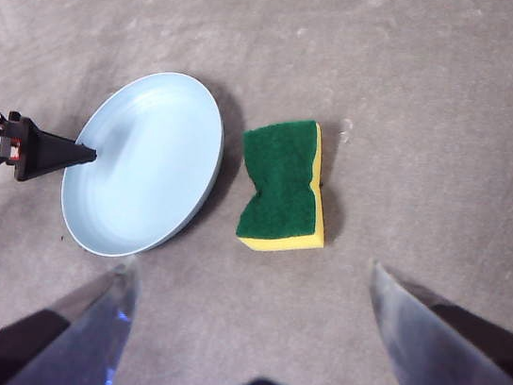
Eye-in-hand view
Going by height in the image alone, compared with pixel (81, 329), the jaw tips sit higher.
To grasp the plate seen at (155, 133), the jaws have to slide left.
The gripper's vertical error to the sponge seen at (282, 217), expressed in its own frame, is 6.5 cm down.
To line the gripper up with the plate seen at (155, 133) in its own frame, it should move 10.8 cm left and 3.8 cm down.
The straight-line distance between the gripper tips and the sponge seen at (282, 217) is 19.1 cm.
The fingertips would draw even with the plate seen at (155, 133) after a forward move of 33.5 cm.
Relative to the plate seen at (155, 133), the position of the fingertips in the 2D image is lower.
